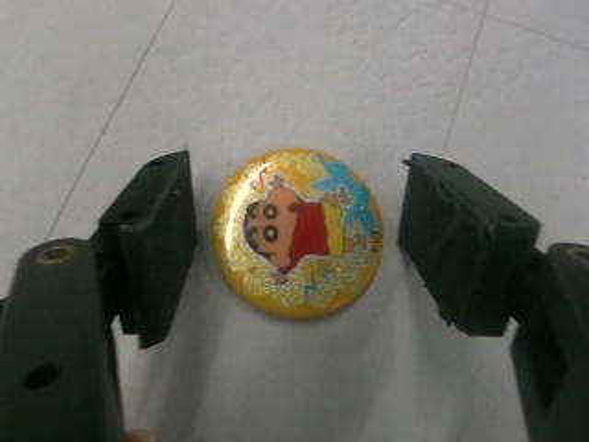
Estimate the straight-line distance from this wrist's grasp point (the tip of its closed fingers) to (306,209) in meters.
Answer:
0.008

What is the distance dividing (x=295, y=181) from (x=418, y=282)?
0.042m

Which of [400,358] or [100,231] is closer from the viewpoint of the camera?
[100,231]

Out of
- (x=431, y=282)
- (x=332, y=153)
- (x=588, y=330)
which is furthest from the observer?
(x=332, y=153)

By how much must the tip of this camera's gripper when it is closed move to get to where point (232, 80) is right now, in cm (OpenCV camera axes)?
(-1.7, -3.7, 0.9)

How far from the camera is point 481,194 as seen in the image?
7.8 cm

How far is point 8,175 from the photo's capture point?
10.3cm

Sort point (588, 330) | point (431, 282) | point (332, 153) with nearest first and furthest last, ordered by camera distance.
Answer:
point (588, 330)
point (431, 282)
point (332, 153)

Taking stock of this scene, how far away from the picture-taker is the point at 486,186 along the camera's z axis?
8.1cm

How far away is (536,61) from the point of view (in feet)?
0.416

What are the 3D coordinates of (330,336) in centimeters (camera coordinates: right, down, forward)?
(0.9, 2.9, 10.1)

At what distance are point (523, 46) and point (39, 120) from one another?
0.147m

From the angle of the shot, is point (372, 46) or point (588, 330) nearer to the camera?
point (588, 330)

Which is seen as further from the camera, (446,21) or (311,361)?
(446,21)

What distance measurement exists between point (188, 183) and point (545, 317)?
0.074m

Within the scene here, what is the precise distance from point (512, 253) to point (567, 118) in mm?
78

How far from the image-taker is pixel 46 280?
0.059 meters

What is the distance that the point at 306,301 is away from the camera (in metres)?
0.097

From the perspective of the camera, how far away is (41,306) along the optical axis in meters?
0.054

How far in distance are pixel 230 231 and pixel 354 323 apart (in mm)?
39

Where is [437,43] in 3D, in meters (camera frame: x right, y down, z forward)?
(0.044, -0.055, 0.126)

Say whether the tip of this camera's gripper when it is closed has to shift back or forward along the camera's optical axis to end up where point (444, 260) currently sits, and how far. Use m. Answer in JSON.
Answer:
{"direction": "back", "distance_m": 0.026}

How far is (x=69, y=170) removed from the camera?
105 millimetres

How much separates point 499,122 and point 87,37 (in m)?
0.125

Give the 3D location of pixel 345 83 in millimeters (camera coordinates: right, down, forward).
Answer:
(15, -41, 119)

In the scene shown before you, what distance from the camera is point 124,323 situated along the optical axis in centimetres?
7.2

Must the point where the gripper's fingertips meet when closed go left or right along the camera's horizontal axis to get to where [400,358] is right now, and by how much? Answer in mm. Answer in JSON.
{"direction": "right", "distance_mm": 28}
